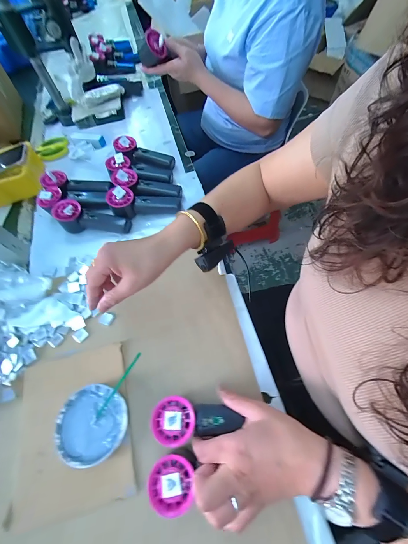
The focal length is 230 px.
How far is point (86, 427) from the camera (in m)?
0.339
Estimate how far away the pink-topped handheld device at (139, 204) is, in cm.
51.7
